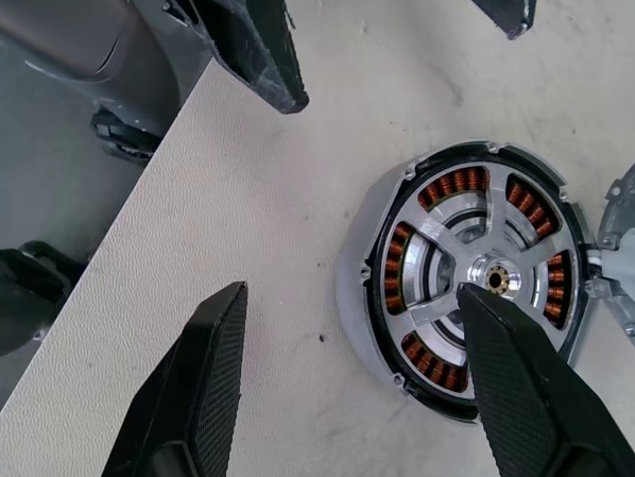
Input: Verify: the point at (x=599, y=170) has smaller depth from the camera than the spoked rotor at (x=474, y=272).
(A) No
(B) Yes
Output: A
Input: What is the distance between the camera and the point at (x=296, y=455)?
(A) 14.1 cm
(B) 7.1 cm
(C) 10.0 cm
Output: A
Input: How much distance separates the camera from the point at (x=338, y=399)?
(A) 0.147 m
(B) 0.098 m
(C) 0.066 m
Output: A
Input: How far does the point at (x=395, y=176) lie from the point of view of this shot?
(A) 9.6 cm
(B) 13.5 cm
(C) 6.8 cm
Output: B
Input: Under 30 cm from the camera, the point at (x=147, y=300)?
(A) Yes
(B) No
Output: A
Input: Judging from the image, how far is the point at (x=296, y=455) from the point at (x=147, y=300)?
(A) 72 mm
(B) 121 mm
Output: A
